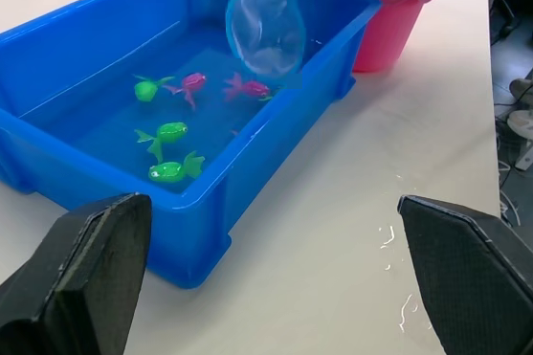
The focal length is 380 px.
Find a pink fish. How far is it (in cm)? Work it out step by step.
Pixel: (253, 88)
Opposite edges: (230, 87), (267, 86)
Span in pixels = √((267 - 230)² + (87 - 86)²) = 37 px
True span ≈ 3.2 cm
Depth = focal length · true span / span in pixels = 380 · 3.2 / 37 = 32.9 cm
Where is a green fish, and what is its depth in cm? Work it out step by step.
Pixel: (172, 171)
Opposite edges: (152, 180), (202, 162)
Span in pixels = √((202 - 152)² + (180 - 162)²) = 53 px
True span ≈ 3.6 cm
Depth = focal length · true span / span in pixels = 380 · 3.6 / 53 = 25.8 cm
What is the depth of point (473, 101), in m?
0.36
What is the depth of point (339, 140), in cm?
30.1
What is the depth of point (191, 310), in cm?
20.2
